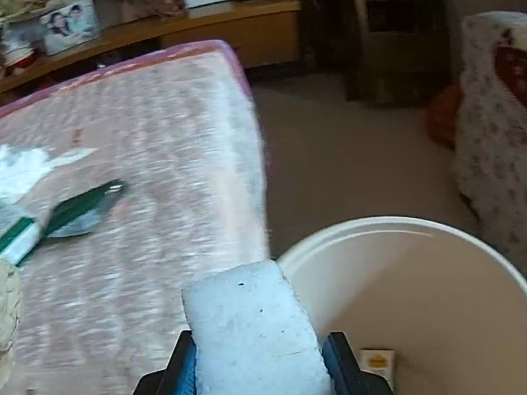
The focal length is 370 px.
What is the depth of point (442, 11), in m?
1.055
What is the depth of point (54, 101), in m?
0.588
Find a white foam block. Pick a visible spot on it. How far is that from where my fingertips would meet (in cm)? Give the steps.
Where the fingertips would meet: at (259, 350), depth ~ 12.9 cm
White foam block: at (264, 385), depth ~ 9.5 cm
Forward = object depth - fingertip depth = 9.5 - 12.9 = -3.4 cm
Right of the fingertips ~ 0.1 cm
Down from the fingertips ~ 0.0 cm
Total distance = sqrt(forward**2 + right**2 + down**2) = sqrt((-3.4)**2 + 0.1**2 + 0.0**2) = 3.4 cm
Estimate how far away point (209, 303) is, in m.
0.116
